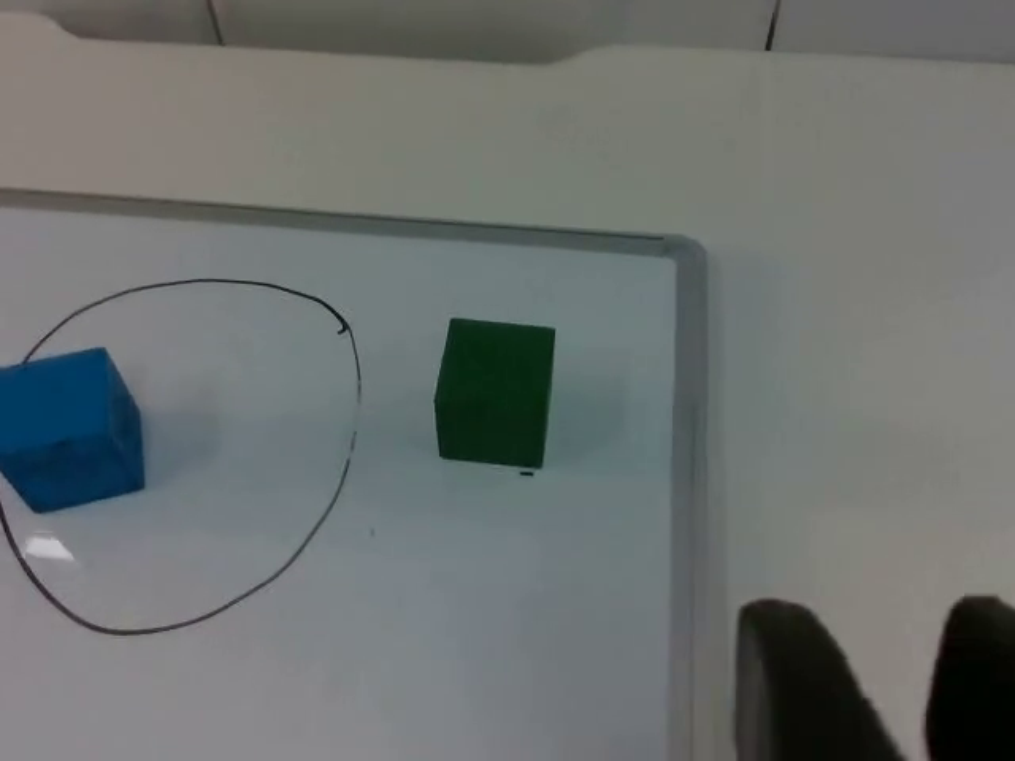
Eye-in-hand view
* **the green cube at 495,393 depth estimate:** 16.5 inches
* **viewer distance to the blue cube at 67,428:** 16.1 inches
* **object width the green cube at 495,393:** 1.9 inches
